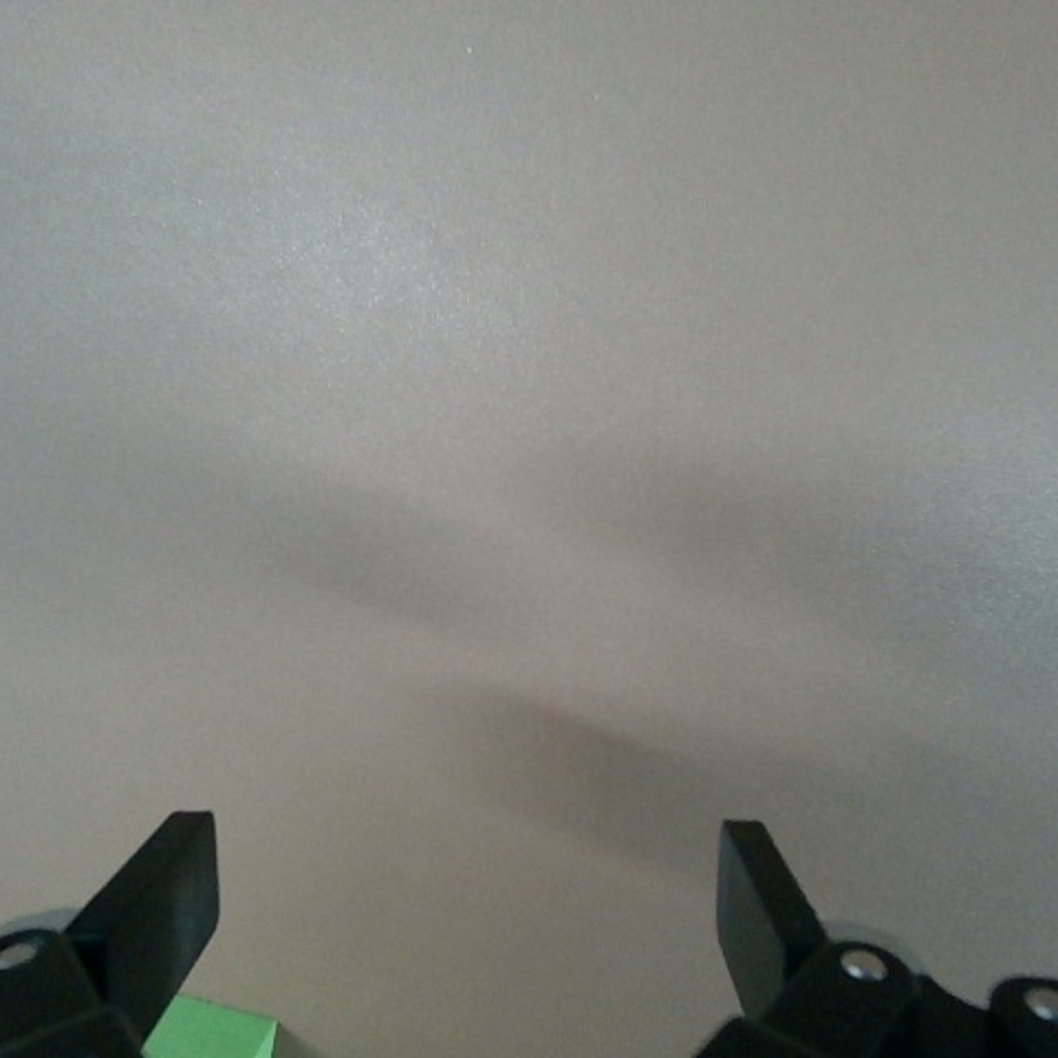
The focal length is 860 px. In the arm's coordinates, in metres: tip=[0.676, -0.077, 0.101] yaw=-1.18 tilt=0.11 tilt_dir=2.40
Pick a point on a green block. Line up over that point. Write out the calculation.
Green block: at (195, 1026)
Spot straight below the gripper: (522, 692)
Gap right in the image ≈ -0.115 m
Gap up in the image ≈ -0.118 m
Image right, in the arm's axes = (cos(yaw), sin(yaw)) = (cos(-1.18), sin(-1.18)) = (0.381, -0.925)
Image up, in the arm's axes = (-sin(yaw), cos(yaw)) = (0.925, 0.381)
Move = gap right × image right + gap up × image up = -0.115 × (0.381, -0.925) + (-0.118) × (0.925, 0.381) = (-0.153, 0.061) m
Target = tip + move = (0.676, -0.077) + (-0.153, 0.061) = (0.523, -0.016) m
Distance to move = √((-0.153)² + 0.061²) = 0.165 m
Lined up to begin with (within 0.02 m)? 0.165 ≥ 0.02, so no
